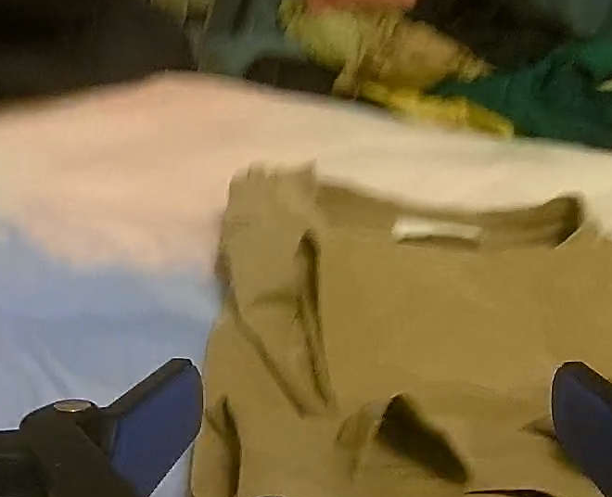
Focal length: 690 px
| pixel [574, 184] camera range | 54.5 centimetres |
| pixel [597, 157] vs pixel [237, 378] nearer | Pixel [237, 378] |
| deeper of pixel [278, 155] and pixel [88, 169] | Pixel [278, 155] |
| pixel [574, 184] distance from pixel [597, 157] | 9.2 centimetres |
